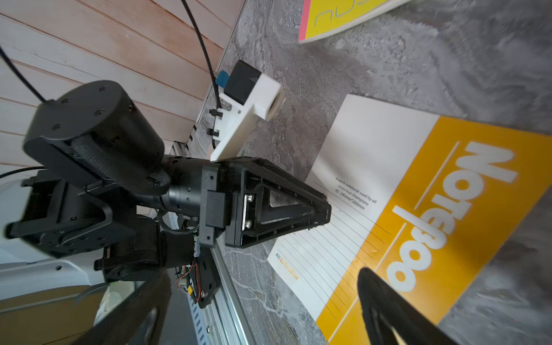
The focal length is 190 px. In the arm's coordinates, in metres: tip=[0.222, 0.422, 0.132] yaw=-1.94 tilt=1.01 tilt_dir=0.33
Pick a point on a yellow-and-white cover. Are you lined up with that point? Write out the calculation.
Yellow-and-white cover: at (432, 185)
Spot straight below the gripper: (358, 254)
Gap right in the image ~ 0.059 m
Gap up in the image ~ 0.052 m
Image right, in the arm's axes = (cos(yaw), sin(yaw)) = (cos(-1.94), sin(-1.94)) = (-0.361, -0.933)
Image up, in the arm's axes = (-sin(yaw), cos(yaw)) = (0.933, -0.361)
Move = gap right * image right + gap up * image up = 0.059 * (-0.361, -0.933) + 0.052 * (0.933, -0.361) = (0.027, -0.074) m
Target = tip + move = (0.222, 0.422) + (0.027, -0.074) = (0.249, 0.348) m
Distance to move = sqrt(0.027**2 + (-0.074)**2) = 0.079 m
Lined up (within 0.02 m)? 0.079 >= 0.02, so no
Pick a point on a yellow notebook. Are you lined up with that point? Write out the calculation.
Yellow notebook: at (328, 16)
Spot straight below the gripper: (358, 254)
Gap right in the image ~ 0.001 m
Gap up in the image ~ 0.232 m
Image right, in the arm's axes = (cos(yaw), sin(yaw)) = (cos(-1.94), sin(-1.94)) = (-0.361, -0.933)
Image up, in the arm's axes = (-sin(yaw), cos(yaw)) = (0.933, -0.361)
Move = gap right * image right + gap up * image up = 0.001 * (-0.361, -0.933) + 0.232 * (0.933, -0.361) = (0.216, -0.085) m
Target = tip + move = (0.222, 0.422) + (0.216, -0.085) = (0.438, 0.337) m
Distance to move = sqrt(0.216**2 + (-0.085)**2) = 0.232 m
Lined up (within 0.02 m)? 0.232 >= 0.02, so no
